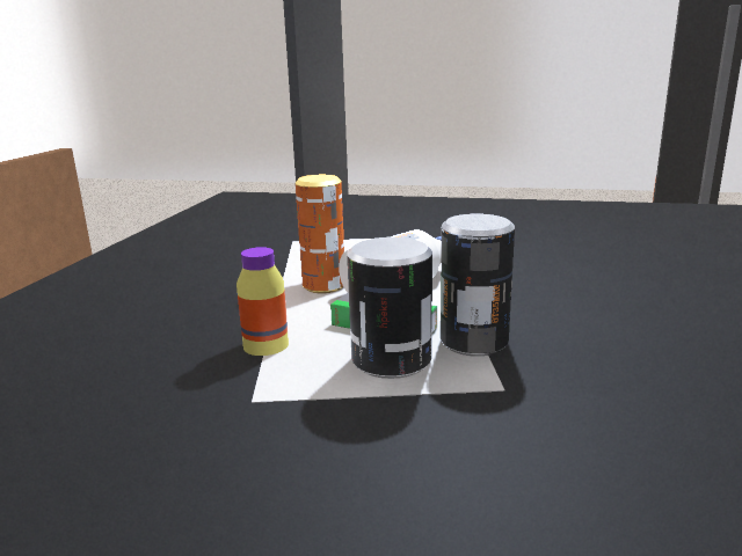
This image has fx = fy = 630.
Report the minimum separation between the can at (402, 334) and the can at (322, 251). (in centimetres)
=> 14.8
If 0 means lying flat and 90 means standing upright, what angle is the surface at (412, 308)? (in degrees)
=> 90
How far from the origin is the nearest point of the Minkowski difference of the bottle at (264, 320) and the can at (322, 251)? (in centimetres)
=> 11.6
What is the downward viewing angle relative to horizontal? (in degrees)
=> 20
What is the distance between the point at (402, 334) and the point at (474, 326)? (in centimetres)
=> 7.8
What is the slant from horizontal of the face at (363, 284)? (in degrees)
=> 90
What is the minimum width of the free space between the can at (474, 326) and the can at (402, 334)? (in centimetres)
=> 1.8
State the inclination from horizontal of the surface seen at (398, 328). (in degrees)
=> 90
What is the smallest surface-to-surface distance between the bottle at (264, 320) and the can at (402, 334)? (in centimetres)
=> 6.9
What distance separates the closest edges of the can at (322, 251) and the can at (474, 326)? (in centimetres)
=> 16.8
